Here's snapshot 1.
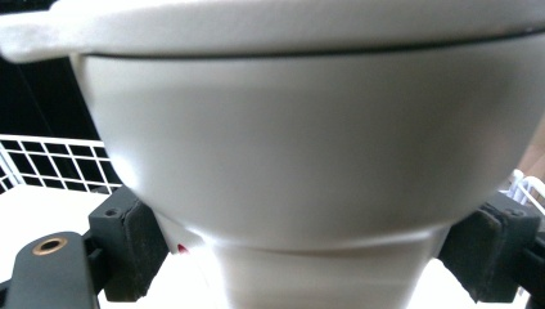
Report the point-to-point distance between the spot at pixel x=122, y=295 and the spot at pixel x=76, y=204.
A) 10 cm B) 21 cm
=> B) 21 cm
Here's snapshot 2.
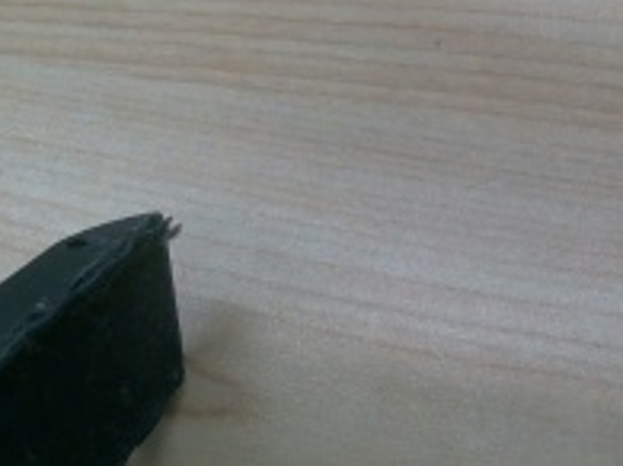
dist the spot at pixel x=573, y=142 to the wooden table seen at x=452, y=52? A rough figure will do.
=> 3 cm
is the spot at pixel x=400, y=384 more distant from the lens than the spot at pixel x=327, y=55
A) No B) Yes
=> A) No
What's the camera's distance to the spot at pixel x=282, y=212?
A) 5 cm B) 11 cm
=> B) 11 cm
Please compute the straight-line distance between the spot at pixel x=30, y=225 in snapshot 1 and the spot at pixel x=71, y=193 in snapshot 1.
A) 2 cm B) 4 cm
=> B) 4 cm
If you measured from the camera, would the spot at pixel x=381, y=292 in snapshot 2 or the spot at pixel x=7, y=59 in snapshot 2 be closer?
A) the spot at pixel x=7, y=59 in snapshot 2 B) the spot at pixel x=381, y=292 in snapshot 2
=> B) the spot at pixel x=381, y=292 in snapshot 2
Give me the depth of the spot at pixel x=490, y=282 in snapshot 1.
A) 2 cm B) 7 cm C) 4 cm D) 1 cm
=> B) 7 cm
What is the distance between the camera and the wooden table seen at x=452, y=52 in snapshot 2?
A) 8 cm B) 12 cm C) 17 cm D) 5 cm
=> B) 12 cm
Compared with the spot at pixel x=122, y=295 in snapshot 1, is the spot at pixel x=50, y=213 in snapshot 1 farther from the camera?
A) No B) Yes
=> B) Yes
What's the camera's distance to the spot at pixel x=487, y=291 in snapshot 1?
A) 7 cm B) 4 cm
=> A) 7 cm
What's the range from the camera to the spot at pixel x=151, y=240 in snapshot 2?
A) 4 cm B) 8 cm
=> B) 8 cm
